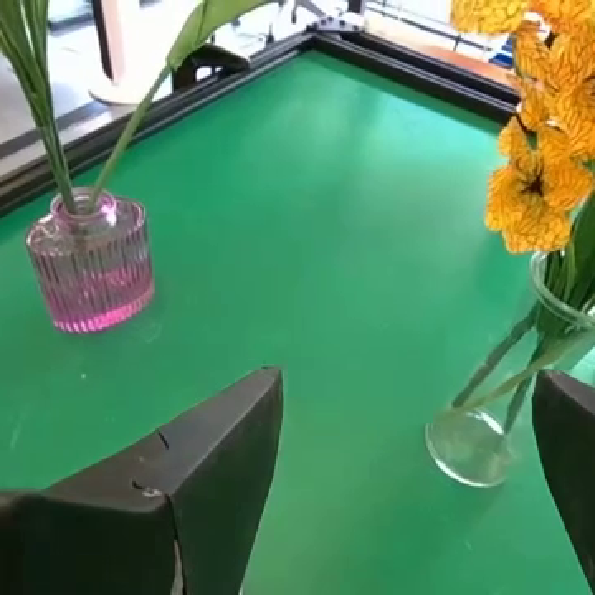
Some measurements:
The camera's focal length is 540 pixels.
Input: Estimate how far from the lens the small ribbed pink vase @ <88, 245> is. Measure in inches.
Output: Estimated at 11.8 in.
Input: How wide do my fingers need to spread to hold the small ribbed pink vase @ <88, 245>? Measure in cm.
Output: Maybe 6.5 cm.
